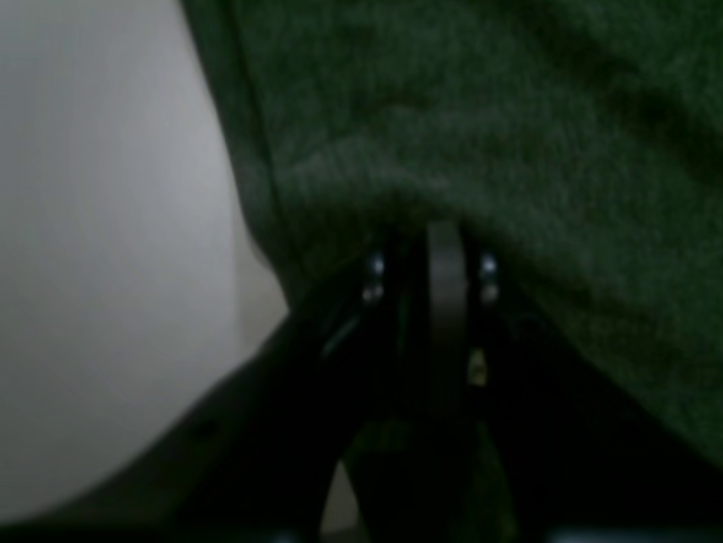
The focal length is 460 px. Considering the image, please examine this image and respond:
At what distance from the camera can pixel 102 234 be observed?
0.419 feet

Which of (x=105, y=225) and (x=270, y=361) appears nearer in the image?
(x=270, y=361)

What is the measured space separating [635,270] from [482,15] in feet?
0.244

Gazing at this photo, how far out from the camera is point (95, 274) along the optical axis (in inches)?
5.07

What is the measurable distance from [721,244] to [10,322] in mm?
190

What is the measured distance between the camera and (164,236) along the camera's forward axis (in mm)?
124

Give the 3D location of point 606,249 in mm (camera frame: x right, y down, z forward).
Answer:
(63, -6, 110)

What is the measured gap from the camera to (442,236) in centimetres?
9.9

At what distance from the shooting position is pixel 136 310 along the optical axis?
0.127 m

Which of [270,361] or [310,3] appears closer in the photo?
[270,361]

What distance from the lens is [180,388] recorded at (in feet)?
0.415

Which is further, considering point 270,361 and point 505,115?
point 505,115

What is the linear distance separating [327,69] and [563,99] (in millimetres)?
59

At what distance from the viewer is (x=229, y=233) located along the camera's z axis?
121 mm

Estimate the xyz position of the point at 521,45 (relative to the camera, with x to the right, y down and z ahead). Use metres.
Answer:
(0.040, -0.056, 0.110)

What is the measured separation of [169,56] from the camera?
0.398 feet

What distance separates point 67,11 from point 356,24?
2.89 inches

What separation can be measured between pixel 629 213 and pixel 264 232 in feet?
0.307

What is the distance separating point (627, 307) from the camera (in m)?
0.110

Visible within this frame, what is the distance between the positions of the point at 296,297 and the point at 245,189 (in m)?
0.030

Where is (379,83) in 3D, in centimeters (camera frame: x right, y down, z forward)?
(0.5, -4.7, 11.5)
